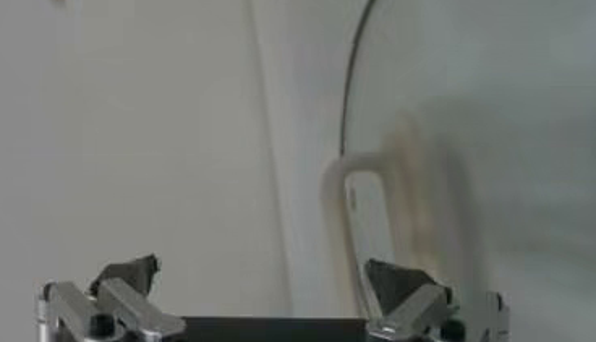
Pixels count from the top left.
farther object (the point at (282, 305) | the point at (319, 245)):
The point at (282, 305)
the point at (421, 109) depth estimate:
307 mm
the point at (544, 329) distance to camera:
247 mm
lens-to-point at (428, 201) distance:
316 mm
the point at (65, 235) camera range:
555 mm
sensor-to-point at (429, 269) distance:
328 mm
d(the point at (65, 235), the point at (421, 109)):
418 mm
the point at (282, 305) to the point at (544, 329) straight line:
401 mm
